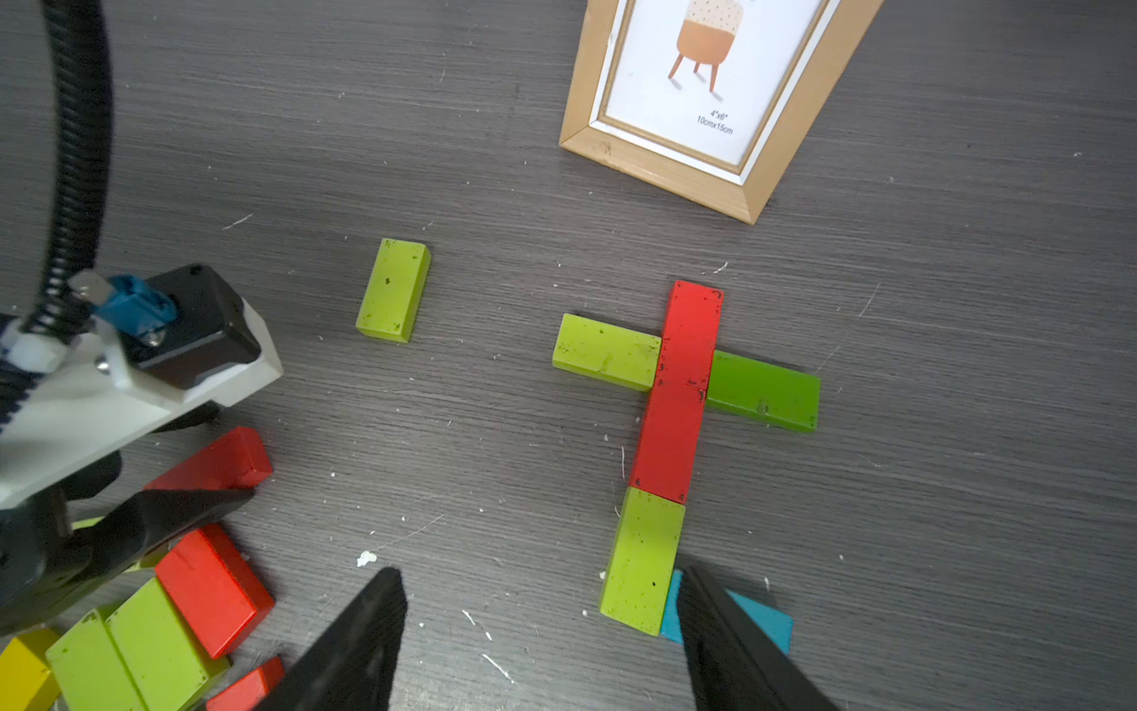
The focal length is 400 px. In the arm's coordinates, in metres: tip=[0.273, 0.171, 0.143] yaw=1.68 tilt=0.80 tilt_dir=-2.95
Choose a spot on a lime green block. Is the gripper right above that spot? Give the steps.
Lime green block: at (388, 307)
Spot straight below the gripper: (569, 541)
Error right in the image ≈ -0.110 m
Error up in the image ≈ 0.125 m
Image right, in the arm's axes = (cos(yaw), sin(yaw)) = (cos(1.68), sin(1.68)) = (-0.109, 0.994)
Image up, in the arm's axes = (-sin(yaw), cos(yaw)) = (-0.994, -0.109)
Move = error right × image right + error up × image up = -0.110 × (-0.109, 0.994) + 0.125 × (-0.994, -0.109) = (-0.112, -0.123) m
New position = tip + move = (0.273, 0.171) + (-0.112, -0.123) = (0.161, 0.048) m
Distance to move = √((-0.112)² + (-0.123)²) = 0.166 m
Lined up (within 0.02 m)? 0.166 ≥ 0.02, so no
